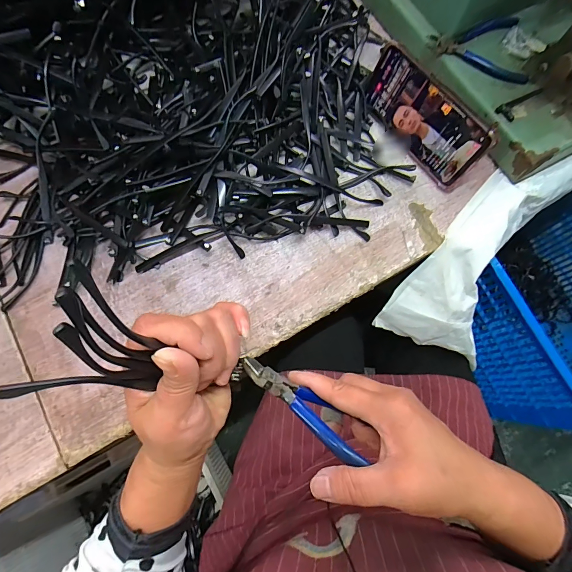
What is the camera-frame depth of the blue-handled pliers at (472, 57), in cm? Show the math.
Edge pixels: (431, 36), (528, 80)
Real size parallel to the image plane: about 13.1 cm
Size in pixels = sqrt((528 - 431)^2 + (80 - 36)^2) = 107 px
Focal length: about 350 px
Distance from the camera = focal length * real size / size in pixels = 350 * 13.1 / 107 = 42.9 cm
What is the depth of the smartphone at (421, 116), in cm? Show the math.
Edge pixels: (374, 66), (472, 164)
Real size parallel to the image plane: about 15.8 cm
Size in pixels = sqrt((472 - 374)^2 + (164 - 66)^2) = 139 px
Distance from the camera = focal length * real size / size in pixels = 350 * 15.8 / 139 = 39.8 cm
